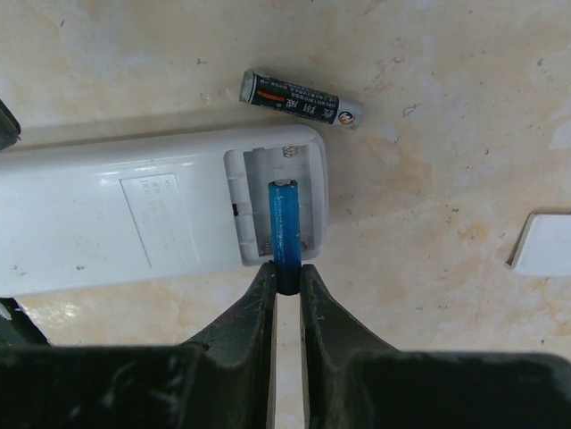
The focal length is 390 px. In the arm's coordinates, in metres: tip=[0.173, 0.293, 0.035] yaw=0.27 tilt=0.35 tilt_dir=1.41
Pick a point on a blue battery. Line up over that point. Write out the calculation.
Blue battery: at (284, 229)
Going straight down, the gripper lands at: (284, 238)
Error right in the picture ≈ -0.003 m
Error up in the picture ≈ 0.023 m
Picture right, in the arm's axes = (cos(yaw), sin(yaw)) = (cos(0.27), sin(0.27)) = (0.964, 0.267)
Picture up, in the arm's axes = (-sin(yaw), cos(yaw)) = (-0.267, 0.964)
Move = error right · picture right + error up · picture up = -0.003 · (0.964, 0.267) + 0.023 · (-0.267, 0.964) = (-0.009, 0.021) m
Goal = tip + move = (0.173, 0.293) + (-0.009, 0.021) = (0.164, 0.314) m
Length of the move = √((-0.009)² + 0.021²) = 0.023 m
Already lined up (within 0.02 m)? 0.023 ≥ 0.02, so no
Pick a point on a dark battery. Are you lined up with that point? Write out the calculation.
Dark battery: at (300, 101)
Going straight down, the gripper lands at: (284, 238)
Error right in the picture ≈ 0.005 m
Error up in the picture ≈ 0.062 m
Picture right, in the arm's axes = (cos(yaw), sin(yaw)) = (cos(0.27), sin(0.27)) = (0.964, 0.267)
Picture up, in the arm's axes = (-sin(yaw), cos(yaw)) = (-0.267, 0.964)
Move = error right · picture right + error up · picture up = 0.005 · (0.964, 0.267) + 0.062 · (-0.267, 0.964) = (-0.012, 0.061) m
Goal = tip + move = (0.173, 0.293) + (-0.012, 0.061) = (0.161, 0.354) m
Length of the move = √((-0.012)² + 0.061²) = 0.062 m
Lined up (within 0.02 m)? 0.062 ≥ 0.02, so no
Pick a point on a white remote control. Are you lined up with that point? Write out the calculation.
White remote control: at (101, 220)
Going straight down, the gripper lands at: (284, 238)
Error right in the picture ≈ -0.065 m
Error up in the picture ≈ 0.025 m
Picture right, in the arm's axes = (cos(yaw), sin(yaw)) = (cos(0.27), sin(0.27)) = (0.964, 0.267)
Picture up, in the arm's axes = (-sin(yaw), cos(yaw)) = (-0.267, 0.964)
Move = error right · picture right + error up · picture up = -0.065 · (0.964, 0.267) + 0.025 · (-0.267, 0.964) = (-0.069, 0.007) m
Goal = tip + move = (0.173, 0.293) + (-0.069, 0.007) = (0.104, 0.300) m
Length of the move = √((-0.069)² + 0.007²) = 0.069 m
Lined up (within 0.02 m)? 0.069 ≥ 0.02, so no
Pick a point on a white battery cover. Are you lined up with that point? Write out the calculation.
White battery cover: at (566, 243)
Going straight down, the gripper lands at: (284, 238)
Error right in the picture ≈ 0.136 m
Error up in the picture ≈ -0.010 m
Picture right, in the arm's axes = (cos(yaw), sin(yaw)) = (cos(0.27), sin(0.27)) = (0.964, 0.267)
Picture up, in the arm's axes = (-sin(yaw), cos(yaw)) = (-0.267, 0.964)
Move = error right · picture right + error up · picture up = 0.136 · (0.964, 0.267) + (-0.010) · (-0.267, 0.964) = (0.134, 0.027) m
Goal = tip + move = (0.173, 0.293) + (0.134, 0.027) = (0.307, 0.320) m
Length of the move = √(0.134² + 0.027²) = 0.137 m
Lined up (within 0.02 m)? 0.137 ≥ 0.02, so no
